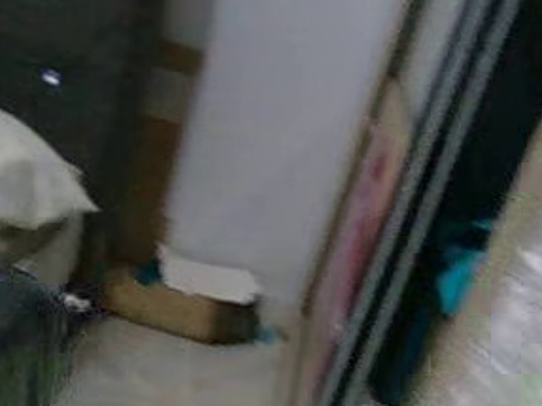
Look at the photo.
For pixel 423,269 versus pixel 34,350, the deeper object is pixel 423,269.
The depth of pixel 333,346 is 99.6 cm.
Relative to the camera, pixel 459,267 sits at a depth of 99.6 cm.
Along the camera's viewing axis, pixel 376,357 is 99.1 cm out.
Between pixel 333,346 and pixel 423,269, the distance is 15.3 cm.
